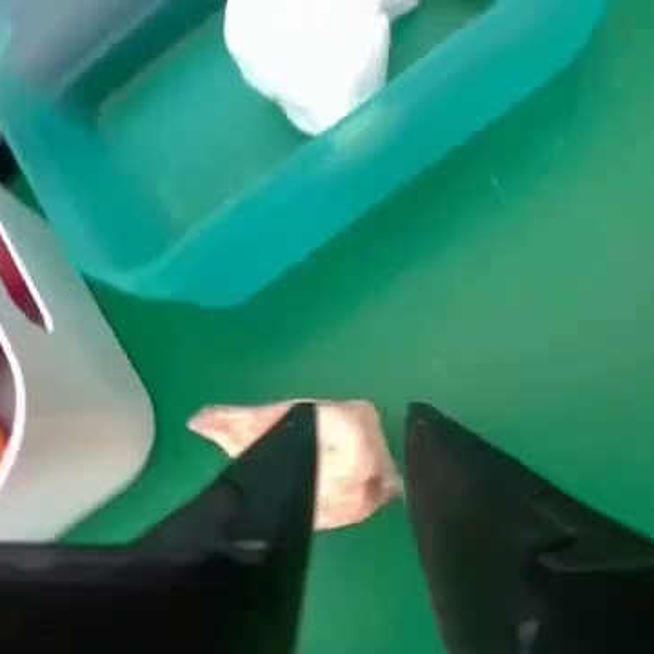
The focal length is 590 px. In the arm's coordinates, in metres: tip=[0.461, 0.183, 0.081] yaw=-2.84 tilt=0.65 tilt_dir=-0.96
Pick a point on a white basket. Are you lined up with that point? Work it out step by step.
White basket: at (60, 393)
Spot straight below the gripper: (366, 448)
Gap right in the image ~ -0.080 m
Gap up in the image ~ 0.015 m
Image right, in the arm's axes = (cos(yaw), sin(yaw)) = (cos(-2.84), sin(-2.84)) = (-0.955, -0.297)
Image up, in the arm's axes = (-sin(yaw), cos(yaw)) = (0.297, -0.955)
Move = gap right * image right + gap up * image up = -0.080 * (-0.955, -0.297) + 0.015 * (0.297, -0.955) = (0.081, 0.009) m
Goal = tip + move = (0.461, 0.183) + (0.081, 0.009) = (0.542, 0.192) m
Length of the move = sqrt(0.081**2 + 0.009**2) = 0.081 m
Lined up (within 0.02 m)? 0.081 >= 0.02, so no
